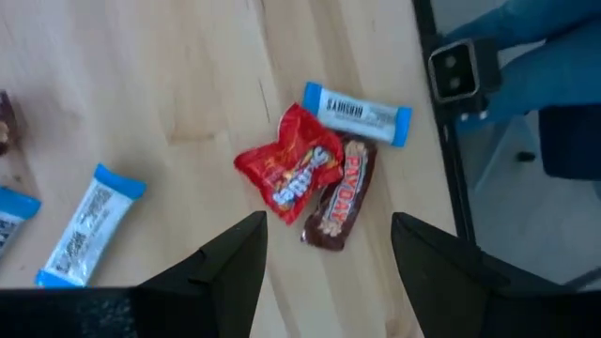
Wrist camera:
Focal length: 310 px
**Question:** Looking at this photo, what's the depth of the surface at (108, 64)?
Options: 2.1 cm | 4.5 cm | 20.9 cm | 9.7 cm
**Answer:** 20.9 cm

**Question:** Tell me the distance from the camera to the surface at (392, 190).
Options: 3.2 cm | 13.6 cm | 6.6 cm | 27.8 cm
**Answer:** 27.8 cm

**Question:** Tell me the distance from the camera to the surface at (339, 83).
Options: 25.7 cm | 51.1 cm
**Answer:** 25.7 cm

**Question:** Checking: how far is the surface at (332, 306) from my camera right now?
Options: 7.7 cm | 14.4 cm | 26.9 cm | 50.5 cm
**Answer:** 26.9 cm

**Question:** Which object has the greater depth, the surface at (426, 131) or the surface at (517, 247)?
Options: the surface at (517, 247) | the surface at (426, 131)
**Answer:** the surface at (517, 247)

